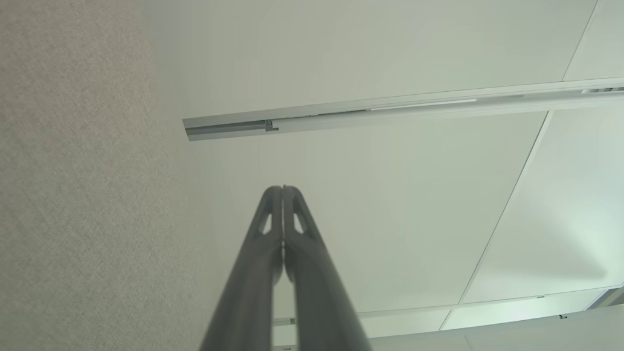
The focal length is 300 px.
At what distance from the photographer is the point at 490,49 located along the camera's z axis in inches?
26.67

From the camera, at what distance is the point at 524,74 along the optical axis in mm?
715

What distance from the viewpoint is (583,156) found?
848 mm

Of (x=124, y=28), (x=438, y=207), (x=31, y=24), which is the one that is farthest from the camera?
(x=438, y=207)

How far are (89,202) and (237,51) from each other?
20.71 inches

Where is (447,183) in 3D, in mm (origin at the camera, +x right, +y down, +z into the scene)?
(393, 25, 886)

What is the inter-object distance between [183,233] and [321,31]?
0.50 m

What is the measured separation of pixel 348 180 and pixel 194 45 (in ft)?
1.71

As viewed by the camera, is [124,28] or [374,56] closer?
[124,28]

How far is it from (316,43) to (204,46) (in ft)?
0.80

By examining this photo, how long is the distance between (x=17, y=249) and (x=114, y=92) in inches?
5.71

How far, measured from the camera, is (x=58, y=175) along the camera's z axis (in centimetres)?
16.6

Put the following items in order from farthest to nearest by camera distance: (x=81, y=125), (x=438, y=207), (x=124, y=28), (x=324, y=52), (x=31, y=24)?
(x=438, y=207) → (x=324, y=52) → (x=124, y=28) → (x=81, y=125) → (x=31, y=24)

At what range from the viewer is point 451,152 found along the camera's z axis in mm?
826

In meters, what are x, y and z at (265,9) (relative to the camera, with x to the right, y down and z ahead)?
(-0.094, -0.339, 0.589)

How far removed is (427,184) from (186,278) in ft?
2.39

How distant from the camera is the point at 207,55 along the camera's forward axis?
0.64m

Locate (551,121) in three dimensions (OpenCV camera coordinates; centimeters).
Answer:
(61.5, -14.0, 78.4)

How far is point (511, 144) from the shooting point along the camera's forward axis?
823 mm

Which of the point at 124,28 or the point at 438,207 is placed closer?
the point at 124,28

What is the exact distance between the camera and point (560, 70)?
0.72m

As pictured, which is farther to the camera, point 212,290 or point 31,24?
point 212,290

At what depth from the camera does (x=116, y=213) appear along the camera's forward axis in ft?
0.73
